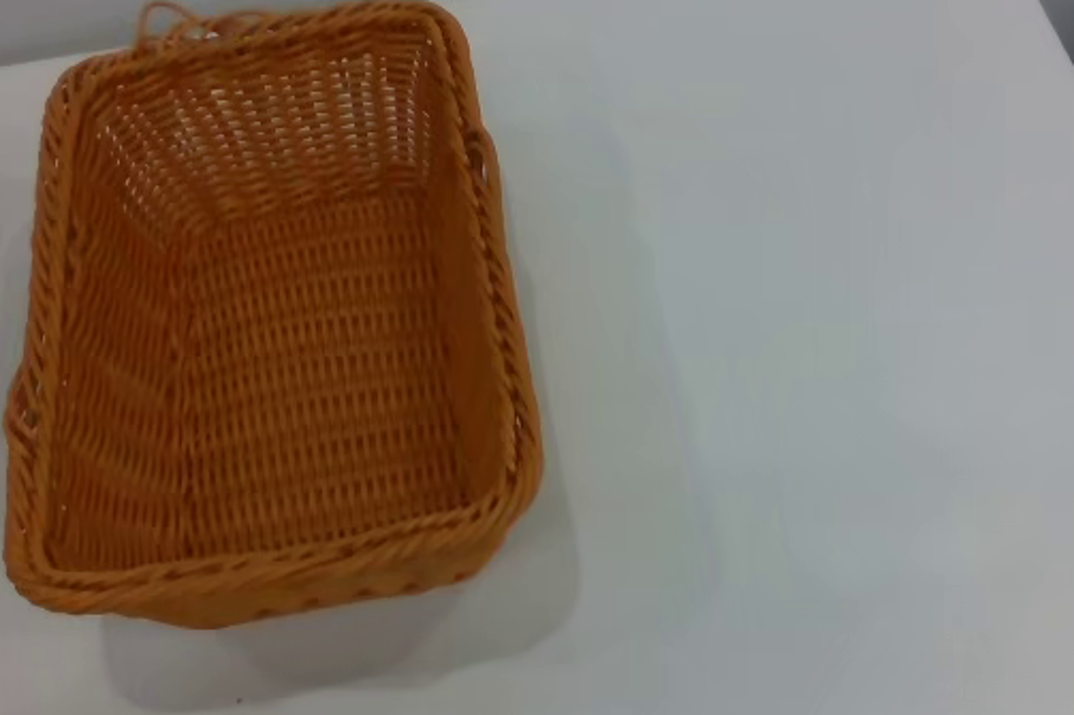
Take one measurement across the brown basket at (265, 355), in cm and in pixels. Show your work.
True span ~ 19.5 cm
Edges: (28, 317), (517, 312)
Apparent span = sqrt((517 - 28)**2 + (317 - 312)**2) = 489 px
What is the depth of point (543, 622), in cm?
51.6
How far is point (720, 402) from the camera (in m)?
0.564
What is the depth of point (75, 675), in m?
0.524
